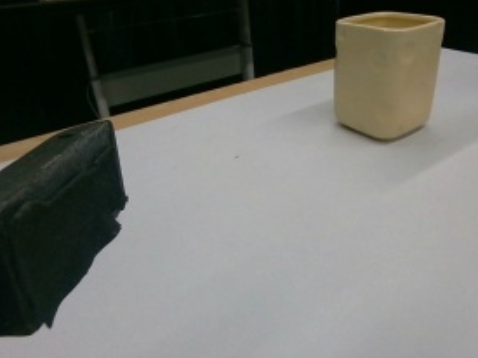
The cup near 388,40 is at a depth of 0.33 metres.
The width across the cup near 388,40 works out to 0.10 metres.
